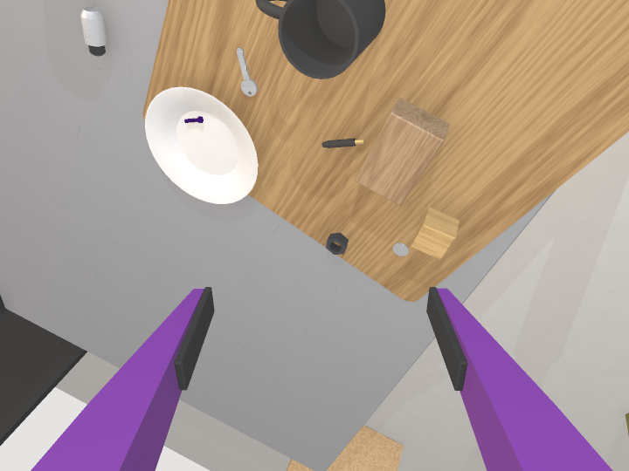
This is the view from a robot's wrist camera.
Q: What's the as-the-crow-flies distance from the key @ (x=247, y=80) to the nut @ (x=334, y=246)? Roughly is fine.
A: Approximately 24 cm.
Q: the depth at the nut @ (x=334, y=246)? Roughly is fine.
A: Approximately 60 cm.
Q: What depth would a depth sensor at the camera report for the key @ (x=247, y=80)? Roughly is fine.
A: Approximately 50 cm.
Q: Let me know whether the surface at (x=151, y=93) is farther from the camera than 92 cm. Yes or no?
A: No.
